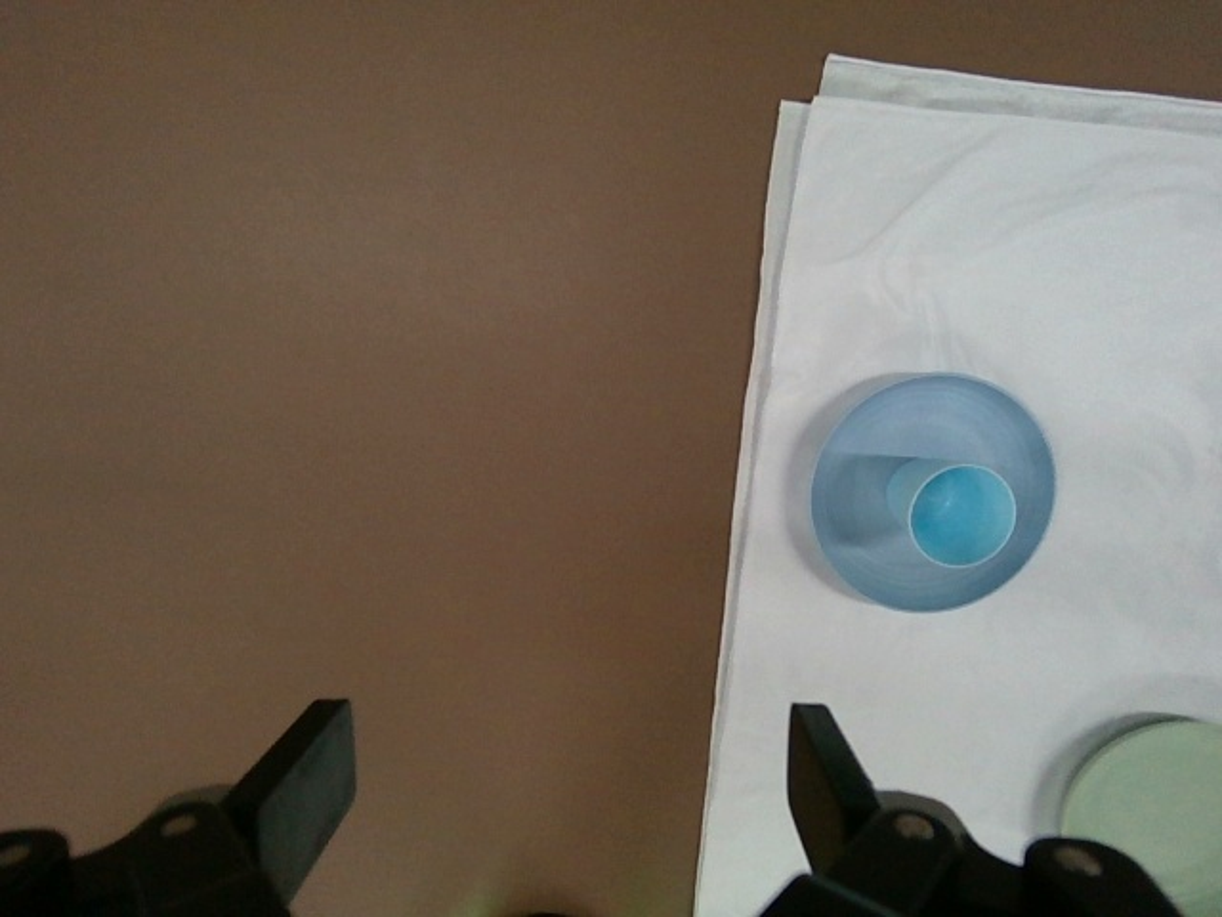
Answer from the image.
Set the gripper width for the blue plate: how wide is it (mm)? Number only.

198

What's the depth of the blue plate in this frame (mm)? Number only.

597

